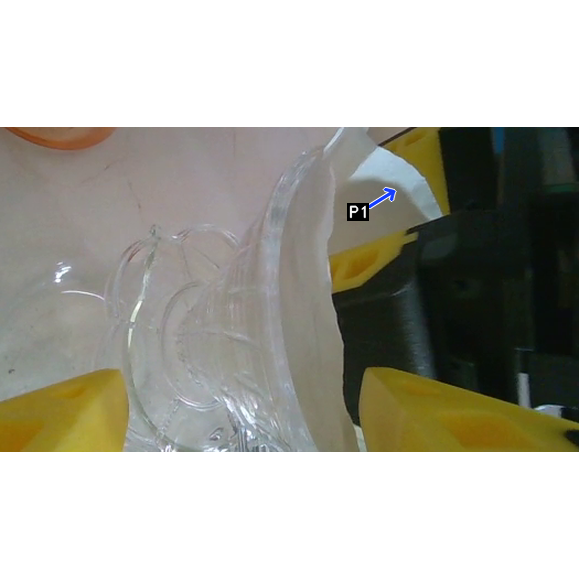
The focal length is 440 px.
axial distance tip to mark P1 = 5.7 cm
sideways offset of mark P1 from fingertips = Right: 4.6 cm
